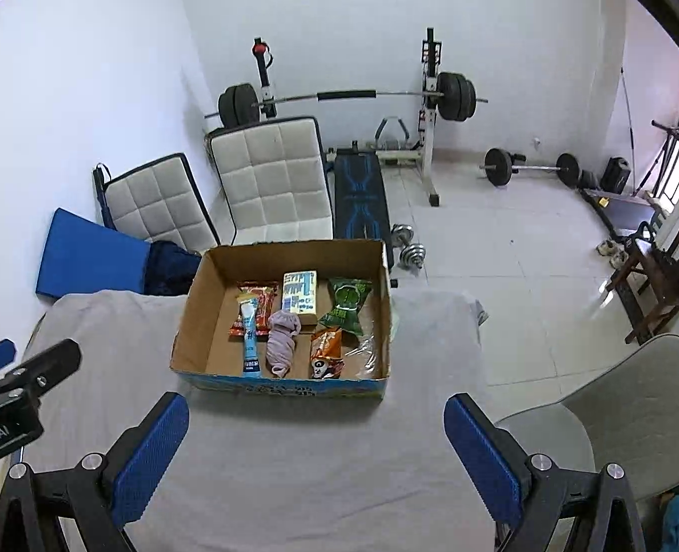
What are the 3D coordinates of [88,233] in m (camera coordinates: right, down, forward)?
(-0.868, -0.175, 0.808)

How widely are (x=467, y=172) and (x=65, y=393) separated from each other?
2.644m

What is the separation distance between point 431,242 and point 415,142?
891mm

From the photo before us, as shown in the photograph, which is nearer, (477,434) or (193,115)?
(477,434)

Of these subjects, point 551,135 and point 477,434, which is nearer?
point 477,434

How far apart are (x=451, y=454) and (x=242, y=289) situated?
498mm

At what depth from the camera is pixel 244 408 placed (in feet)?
1.551

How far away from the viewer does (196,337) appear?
505mm

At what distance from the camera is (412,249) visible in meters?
1.549

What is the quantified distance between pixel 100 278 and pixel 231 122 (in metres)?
1.222

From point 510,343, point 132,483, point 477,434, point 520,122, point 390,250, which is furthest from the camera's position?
point 520,122

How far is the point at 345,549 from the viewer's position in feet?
1.049

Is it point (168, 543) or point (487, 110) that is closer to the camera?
point (168, 543)

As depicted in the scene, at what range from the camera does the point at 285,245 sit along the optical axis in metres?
0.566

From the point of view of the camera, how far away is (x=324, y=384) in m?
0.420

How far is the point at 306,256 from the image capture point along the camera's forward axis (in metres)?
0.583

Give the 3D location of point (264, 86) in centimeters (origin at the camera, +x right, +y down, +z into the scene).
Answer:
(-43.1, -118.5, 160.3)

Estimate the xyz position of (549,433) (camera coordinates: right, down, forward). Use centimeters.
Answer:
(60.6, 41.7, 63.3)

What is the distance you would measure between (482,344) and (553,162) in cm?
201.0

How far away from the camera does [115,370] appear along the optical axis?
51.4cm

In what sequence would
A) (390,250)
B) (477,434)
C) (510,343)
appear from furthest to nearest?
(390,250) → (510,343) → (477,434)

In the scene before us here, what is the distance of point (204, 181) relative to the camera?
6.196 ft

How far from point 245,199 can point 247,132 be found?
285 mm
